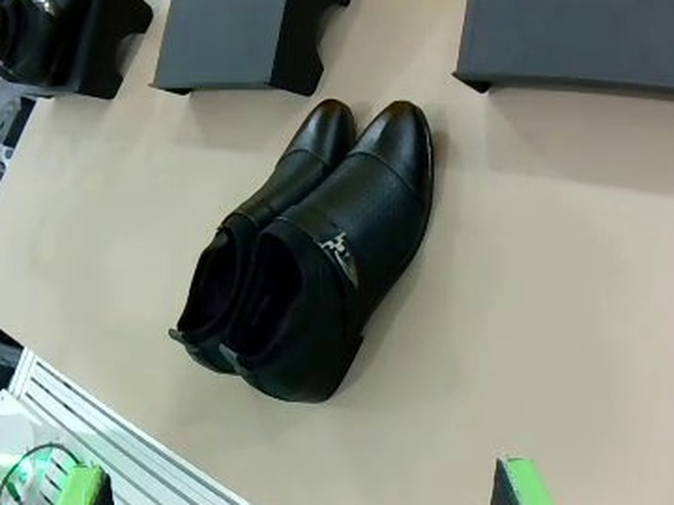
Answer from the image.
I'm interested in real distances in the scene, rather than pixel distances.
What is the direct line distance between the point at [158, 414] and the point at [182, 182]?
0.274 m
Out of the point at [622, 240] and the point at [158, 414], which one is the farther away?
The point at [158, 414]
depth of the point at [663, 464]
0.386 m
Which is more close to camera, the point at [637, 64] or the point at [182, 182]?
The point at [637, 64]
